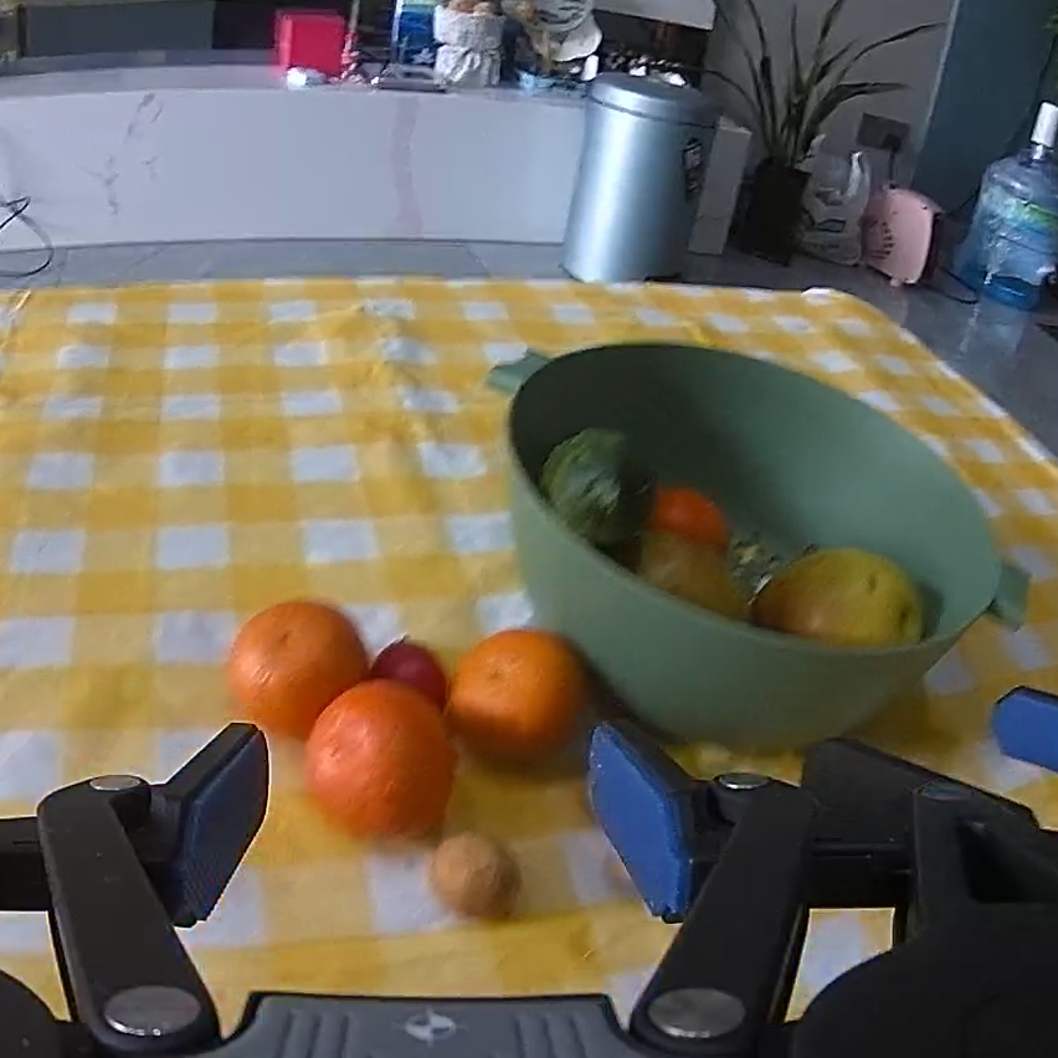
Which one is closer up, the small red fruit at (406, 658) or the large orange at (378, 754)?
The large orange

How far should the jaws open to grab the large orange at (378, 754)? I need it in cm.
Approximately 4.4 centimetres

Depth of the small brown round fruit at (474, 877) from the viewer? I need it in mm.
Approximately 245 millimetres

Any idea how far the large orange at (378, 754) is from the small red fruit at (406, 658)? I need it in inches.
Approximately 2.1 inches

